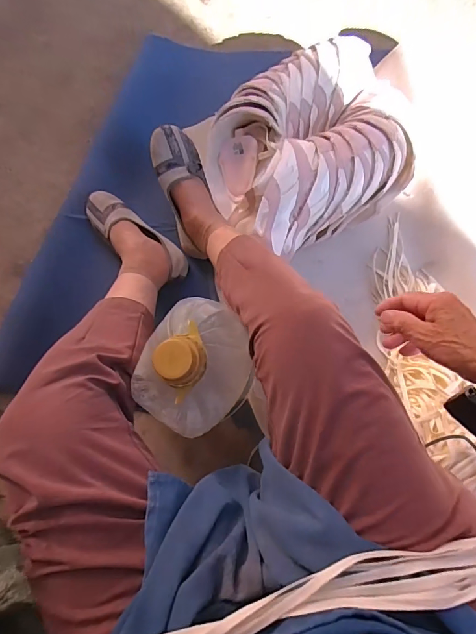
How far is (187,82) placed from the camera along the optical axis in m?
0.82

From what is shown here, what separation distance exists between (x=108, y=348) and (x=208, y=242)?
0.849 feet

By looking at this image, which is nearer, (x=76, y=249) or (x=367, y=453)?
(x=367, y=453)

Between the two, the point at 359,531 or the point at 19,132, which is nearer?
the point at 359,531

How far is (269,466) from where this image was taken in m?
0.41

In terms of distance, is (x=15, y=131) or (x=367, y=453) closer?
(x=367, y=453)

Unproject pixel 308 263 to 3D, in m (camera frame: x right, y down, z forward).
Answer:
(0.137, -0.104, 0.748)

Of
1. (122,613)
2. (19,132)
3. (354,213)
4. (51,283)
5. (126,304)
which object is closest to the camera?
(122,613)

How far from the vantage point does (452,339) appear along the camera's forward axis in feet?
1.13

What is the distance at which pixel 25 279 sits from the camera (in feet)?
2.44

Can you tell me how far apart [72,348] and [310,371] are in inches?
11.19

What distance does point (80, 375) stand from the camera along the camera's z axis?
0.42m

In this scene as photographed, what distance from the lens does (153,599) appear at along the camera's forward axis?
0.32 m

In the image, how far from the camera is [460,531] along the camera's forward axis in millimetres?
334

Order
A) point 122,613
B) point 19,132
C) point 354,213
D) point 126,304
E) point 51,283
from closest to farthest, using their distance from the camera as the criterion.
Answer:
1. point 122,613
2. point 126,304
3. point 354,213
4. point 51,283
5. point 19,132

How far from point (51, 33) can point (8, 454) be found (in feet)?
3.26

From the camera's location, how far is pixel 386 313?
414mm

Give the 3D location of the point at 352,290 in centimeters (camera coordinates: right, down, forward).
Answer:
(21.4, -5.0, 72.0)

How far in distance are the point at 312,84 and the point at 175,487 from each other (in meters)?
0.69

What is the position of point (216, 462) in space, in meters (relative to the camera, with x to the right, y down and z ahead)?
(-0.038, 0.260, 0.685)

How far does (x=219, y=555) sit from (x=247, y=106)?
0.68 meters

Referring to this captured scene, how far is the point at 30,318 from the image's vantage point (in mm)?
720

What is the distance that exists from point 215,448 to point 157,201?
49.3 centimetres
